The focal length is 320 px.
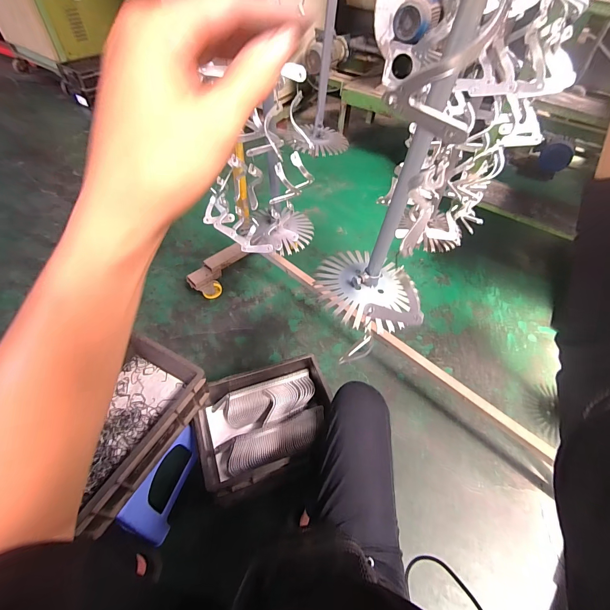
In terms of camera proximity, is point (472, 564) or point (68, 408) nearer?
point (68, 408)

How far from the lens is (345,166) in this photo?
2.175 m

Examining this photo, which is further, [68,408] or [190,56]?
[68,408]

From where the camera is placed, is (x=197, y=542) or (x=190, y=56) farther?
(x=197, y=542)

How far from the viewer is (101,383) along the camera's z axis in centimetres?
18.4

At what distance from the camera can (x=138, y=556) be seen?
0.718 m

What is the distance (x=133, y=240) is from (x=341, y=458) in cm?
53.6

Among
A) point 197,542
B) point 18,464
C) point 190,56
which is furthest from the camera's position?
point 197,542

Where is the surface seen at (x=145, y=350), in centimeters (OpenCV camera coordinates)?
(-36.8, 10.4, 75.0)

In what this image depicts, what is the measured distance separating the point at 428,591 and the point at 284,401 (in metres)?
0.553

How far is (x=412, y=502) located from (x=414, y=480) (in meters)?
0.057

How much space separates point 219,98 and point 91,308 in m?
0.111

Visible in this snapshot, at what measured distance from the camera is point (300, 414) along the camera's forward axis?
865 mm

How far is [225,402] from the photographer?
2.926 ft

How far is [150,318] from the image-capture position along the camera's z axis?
1.230 meters

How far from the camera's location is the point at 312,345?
1204mm

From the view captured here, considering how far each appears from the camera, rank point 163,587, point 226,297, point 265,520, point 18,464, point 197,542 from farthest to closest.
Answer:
point 226,297 > point 265,520 > point 197,542 > point 163,587 > point 18,464

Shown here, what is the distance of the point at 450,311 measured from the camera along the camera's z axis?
134.3cm

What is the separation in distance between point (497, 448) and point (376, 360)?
451mm

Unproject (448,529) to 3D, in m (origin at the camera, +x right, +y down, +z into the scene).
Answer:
(0.376, 0.591, 0.854)

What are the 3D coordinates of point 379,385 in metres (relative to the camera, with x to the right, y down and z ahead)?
(0.256, 0.278, 1.116)

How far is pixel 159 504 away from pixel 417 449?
703 mm

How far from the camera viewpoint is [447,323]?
1309 mm
